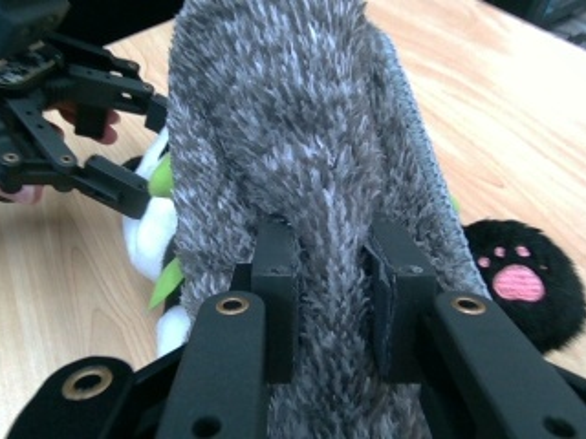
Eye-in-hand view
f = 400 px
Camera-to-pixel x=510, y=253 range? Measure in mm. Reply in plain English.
The distance between the lens and pixel x=510, y=253 is 121 mm.
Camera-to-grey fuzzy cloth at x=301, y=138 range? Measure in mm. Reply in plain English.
The distance between the lens and the grey fuzzy cloth at x=301, y=138 is 93 mm.
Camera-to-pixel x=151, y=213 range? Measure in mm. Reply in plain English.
The distance between the lens and pixel x=151, y=213 is 202 mm.
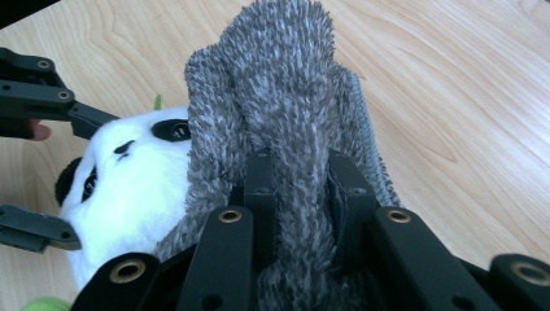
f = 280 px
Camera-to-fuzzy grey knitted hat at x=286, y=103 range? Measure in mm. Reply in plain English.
The distance between the lens and the fuzzy grey knitted hat at x=286, y=103 is 91 mm.
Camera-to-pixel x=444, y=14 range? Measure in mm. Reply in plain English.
The distance between the lens and pixel x=444, y=14 is 266 mm.
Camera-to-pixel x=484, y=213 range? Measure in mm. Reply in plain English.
The distance between the lens and pixel x=484, y=213 is 193 mm.
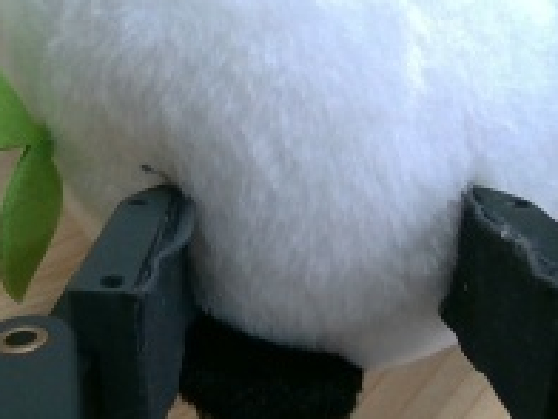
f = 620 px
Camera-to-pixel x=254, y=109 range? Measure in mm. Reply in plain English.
The distance between the lens and pixel x=254, y=109 is 100 mm.
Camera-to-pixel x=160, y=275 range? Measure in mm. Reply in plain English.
The distance between the lens and pixel x=160, y=275 is 77 mm.
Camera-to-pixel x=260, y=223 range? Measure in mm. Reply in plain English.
The distance between the lens and pixel x=260, y=223 is 101 mm.
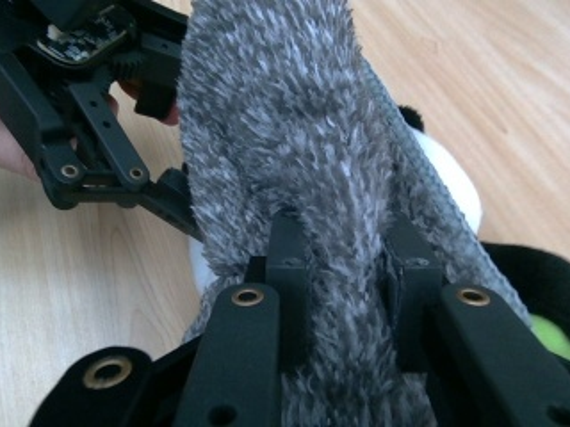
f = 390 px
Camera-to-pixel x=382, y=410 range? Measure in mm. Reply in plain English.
The distance between the lens and pixel x=382, y=410 is 79 mm.
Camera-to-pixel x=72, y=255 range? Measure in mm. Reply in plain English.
The distance between the lens and pixel x=72, y=255 is 255 mm.
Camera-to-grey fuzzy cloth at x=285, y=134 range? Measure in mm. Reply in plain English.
The distance between the lens and the grey fuzzy cloth at x=285, y=134 is 95 mm.
